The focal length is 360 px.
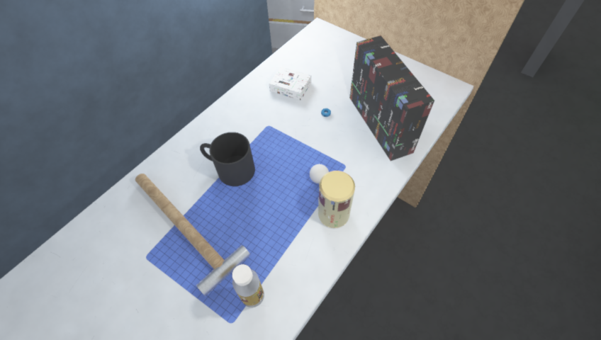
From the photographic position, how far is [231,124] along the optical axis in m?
0.911

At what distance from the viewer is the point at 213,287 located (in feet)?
2.207

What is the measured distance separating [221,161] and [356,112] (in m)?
0.358

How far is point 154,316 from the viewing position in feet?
2.167

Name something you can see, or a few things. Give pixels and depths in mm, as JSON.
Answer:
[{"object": "box", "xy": [388, 98], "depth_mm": 748}, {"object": "bottle", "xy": [247, 286], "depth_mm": 580}, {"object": "hammer", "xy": [195, 239], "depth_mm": 715}, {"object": "can", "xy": [335, 198], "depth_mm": 649}]

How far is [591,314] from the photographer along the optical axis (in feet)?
4.208

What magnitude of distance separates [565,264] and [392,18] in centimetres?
115.6

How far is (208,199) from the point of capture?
2.601 feet

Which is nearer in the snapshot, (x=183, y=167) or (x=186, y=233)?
(x=186, y=233)

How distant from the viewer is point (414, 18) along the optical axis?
3.076 feet

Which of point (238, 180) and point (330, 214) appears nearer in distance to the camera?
point (330, 214)

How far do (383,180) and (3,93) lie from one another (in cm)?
82.5

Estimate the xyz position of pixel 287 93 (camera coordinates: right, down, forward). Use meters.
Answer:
(-0.034, -0.199, 0.951)

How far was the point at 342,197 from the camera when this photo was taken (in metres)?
0.650

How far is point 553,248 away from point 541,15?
158.5 cm

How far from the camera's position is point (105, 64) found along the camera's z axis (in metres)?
0.904

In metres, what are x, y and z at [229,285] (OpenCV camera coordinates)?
(-0.135, 0.219, 0.688)

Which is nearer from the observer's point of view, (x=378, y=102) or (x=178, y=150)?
(x=378, y=102)
